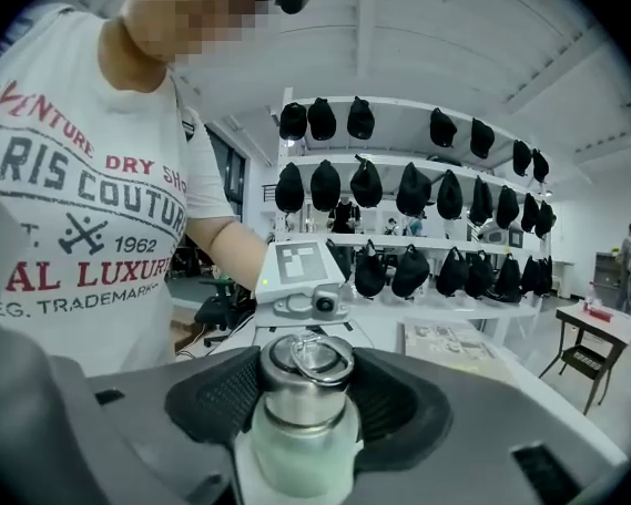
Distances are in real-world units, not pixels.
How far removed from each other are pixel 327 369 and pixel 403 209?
869 mm

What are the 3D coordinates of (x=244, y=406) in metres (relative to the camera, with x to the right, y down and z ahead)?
(-0.037, 0.080, 0.063)

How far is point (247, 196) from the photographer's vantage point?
607.1cm

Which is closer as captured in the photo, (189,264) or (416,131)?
(416,131)

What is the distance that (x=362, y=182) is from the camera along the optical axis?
75.5 cm

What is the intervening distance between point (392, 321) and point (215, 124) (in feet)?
19.282

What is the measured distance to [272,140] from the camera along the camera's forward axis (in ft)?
17.435

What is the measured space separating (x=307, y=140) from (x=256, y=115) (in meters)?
4.380

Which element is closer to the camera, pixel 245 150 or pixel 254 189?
pixel 245 150

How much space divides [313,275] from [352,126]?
939 mm

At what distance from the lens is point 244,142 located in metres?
5.101

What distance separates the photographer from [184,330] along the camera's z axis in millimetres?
1594

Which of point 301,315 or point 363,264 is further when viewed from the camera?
point 363,264

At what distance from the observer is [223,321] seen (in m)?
1.329

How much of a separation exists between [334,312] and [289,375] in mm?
82

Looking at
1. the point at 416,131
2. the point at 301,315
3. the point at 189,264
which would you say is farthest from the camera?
the point at 189,264

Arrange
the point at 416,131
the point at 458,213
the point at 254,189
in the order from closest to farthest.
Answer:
the point at 458,213 → the point at 416,131 → the point at 254,189

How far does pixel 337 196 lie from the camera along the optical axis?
80.2cm

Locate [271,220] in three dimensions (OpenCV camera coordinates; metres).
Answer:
(-2.020, -1.461, 7.469)

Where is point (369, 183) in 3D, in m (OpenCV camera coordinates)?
(0.251, -0.321, 0.735)

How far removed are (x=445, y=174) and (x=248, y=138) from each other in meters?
6.128

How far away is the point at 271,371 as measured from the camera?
2.85 inches

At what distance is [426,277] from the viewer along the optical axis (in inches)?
27.87
